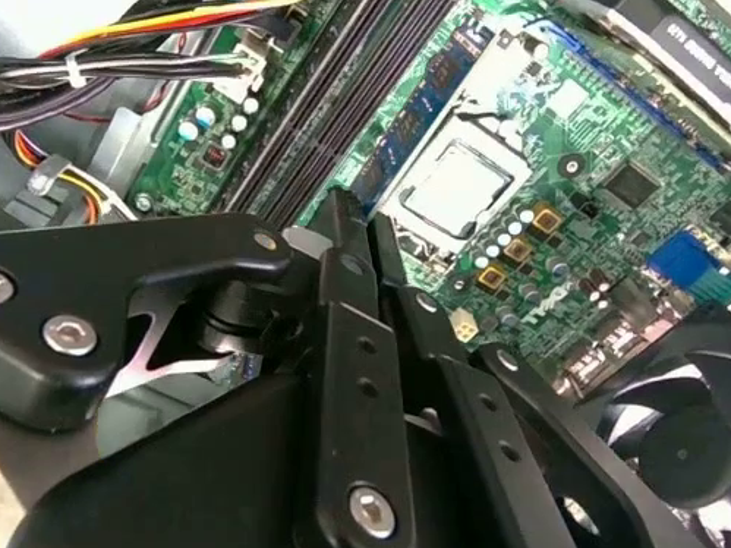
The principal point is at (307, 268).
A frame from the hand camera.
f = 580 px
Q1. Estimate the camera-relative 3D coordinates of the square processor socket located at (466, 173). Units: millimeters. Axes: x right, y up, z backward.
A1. [69, 41, -251]

